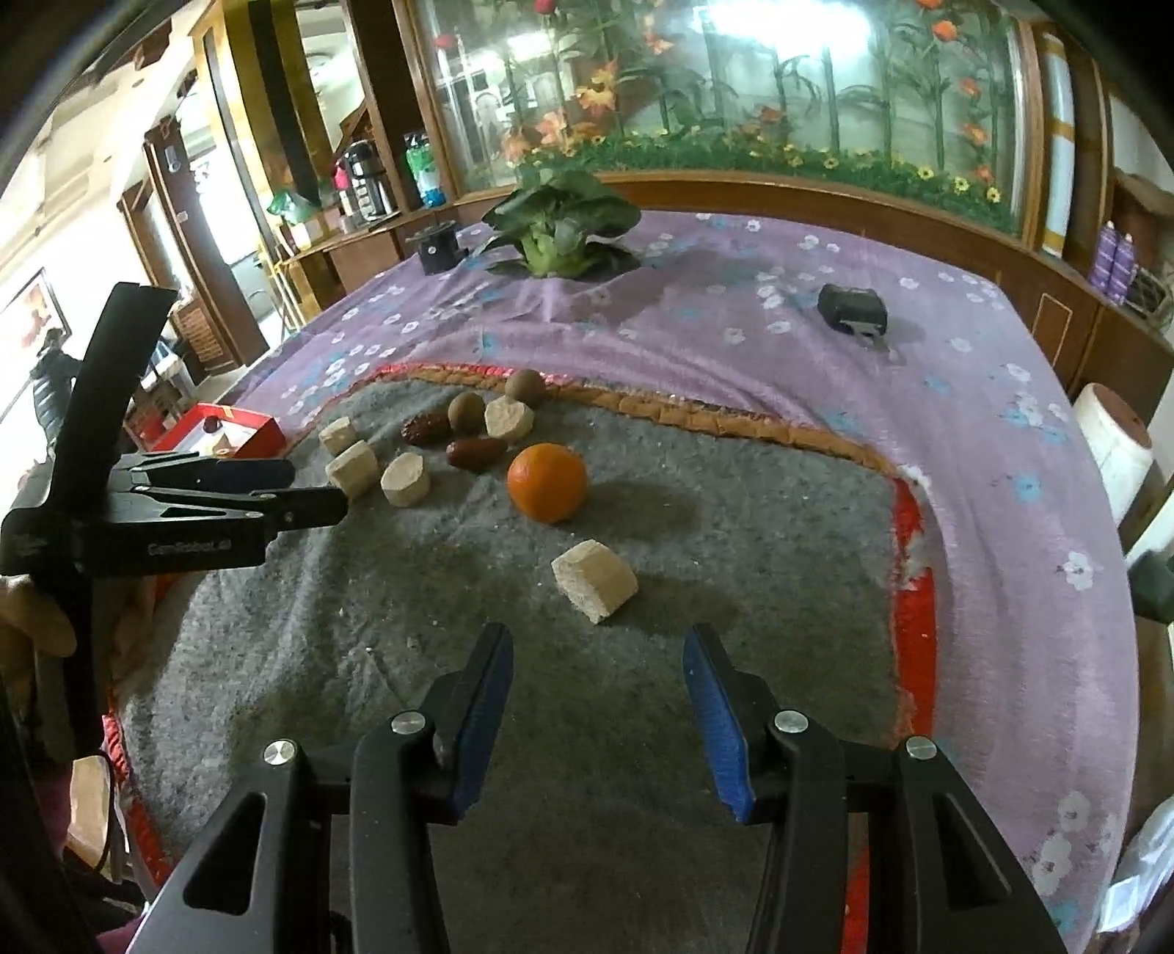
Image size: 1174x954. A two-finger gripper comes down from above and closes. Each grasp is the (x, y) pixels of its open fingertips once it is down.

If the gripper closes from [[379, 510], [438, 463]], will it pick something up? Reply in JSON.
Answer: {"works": true}

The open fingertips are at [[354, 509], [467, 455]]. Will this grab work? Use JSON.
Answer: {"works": false, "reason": "blocked"}

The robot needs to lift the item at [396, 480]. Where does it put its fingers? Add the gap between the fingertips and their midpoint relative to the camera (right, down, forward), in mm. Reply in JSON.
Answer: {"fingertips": [[392, 522], [428, 451]], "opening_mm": 52, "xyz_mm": [-97, -20, 229]}

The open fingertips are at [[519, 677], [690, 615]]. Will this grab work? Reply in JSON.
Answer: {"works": false, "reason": "misses"}

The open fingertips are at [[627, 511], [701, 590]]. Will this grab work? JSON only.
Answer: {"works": false, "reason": "misses"}

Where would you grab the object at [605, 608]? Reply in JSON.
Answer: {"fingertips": [[561, 624], [632, 555]]}

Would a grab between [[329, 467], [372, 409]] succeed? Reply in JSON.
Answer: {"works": false, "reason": "slips"}

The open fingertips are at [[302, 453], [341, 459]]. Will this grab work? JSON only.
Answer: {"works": false, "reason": "slips"}

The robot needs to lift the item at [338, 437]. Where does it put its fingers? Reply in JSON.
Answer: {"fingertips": [[312, 456], [364, 418]]}

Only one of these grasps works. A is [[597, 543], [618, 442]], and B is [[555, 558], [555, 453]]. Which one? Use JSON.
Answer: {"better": "B", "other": "slips"}

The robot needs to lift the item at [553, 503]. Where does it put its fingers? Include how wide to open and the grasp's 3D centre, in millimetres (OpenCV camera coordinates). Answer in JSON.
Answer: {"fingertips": [[488, 497], [618, 518]], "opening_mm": 63, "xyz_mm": [-18, -7, 198]}

